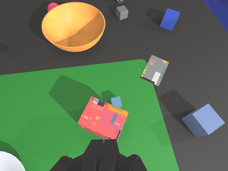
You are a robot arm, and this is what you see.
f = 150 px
How much should the claw move across and up or down to aim at the card? Answer: right 4.7 inches, up 3.0 inches
gripper has to go left to reach the bowl seen at 73,26? Reply YES or NO. Answer: YES
The bowl seen at 73,26: how far in front of the fingers, along the direction the hand points? Answer: 13.5 inches
